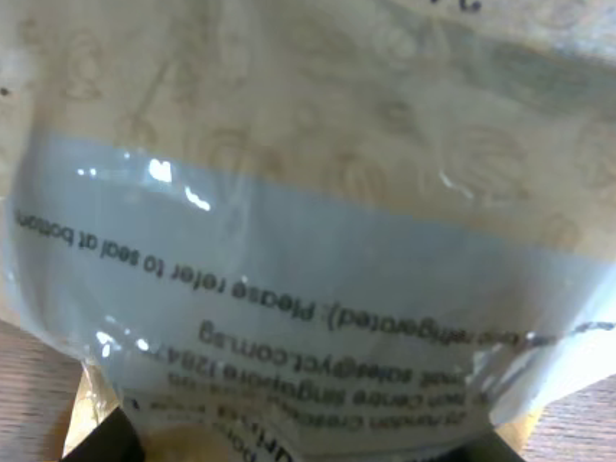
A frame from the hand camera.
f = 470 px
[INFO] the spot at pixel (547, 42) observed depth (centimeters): 7.7
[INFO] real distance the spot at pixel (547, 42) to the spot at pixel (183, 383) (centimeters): 7.8
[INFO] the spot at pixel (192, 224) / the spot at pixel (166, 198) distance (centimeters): 0.6
